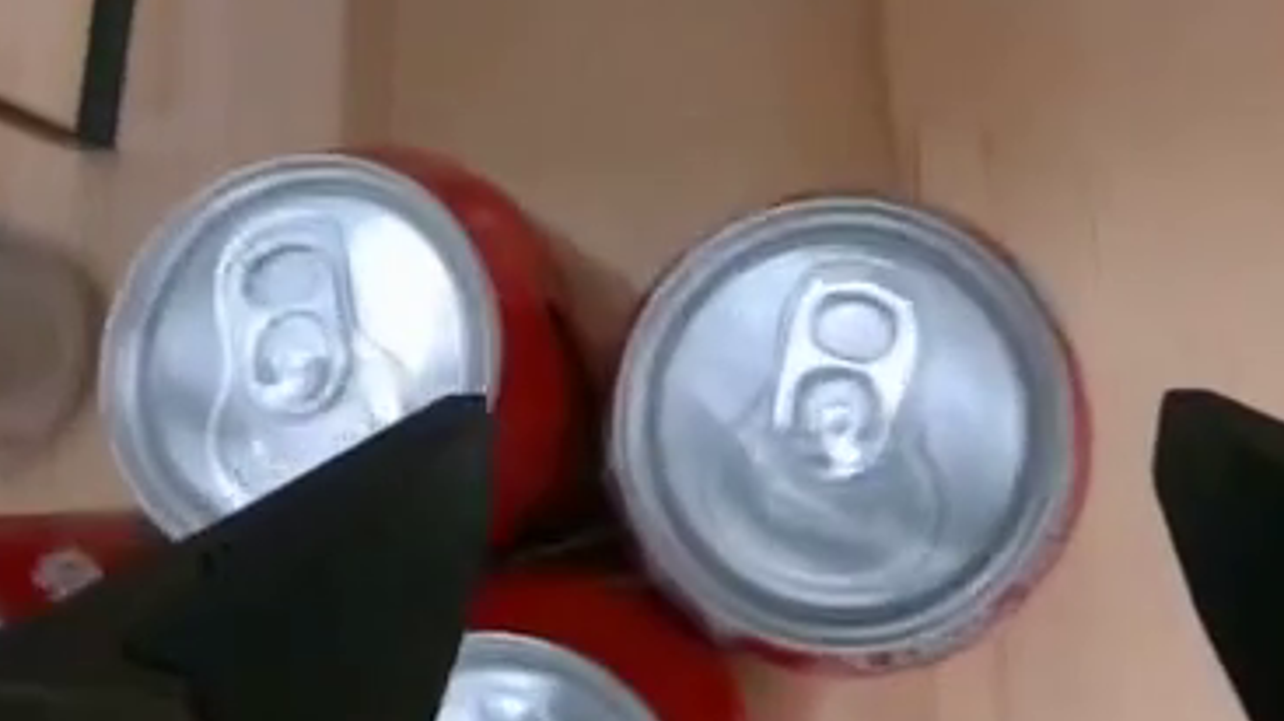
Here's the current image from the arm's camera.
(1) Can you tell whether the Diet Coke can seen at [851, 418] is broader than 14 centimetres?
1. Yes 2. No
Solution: 2
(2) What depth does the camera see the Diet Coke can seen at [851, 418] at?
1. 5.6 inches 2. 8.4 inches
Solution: 1
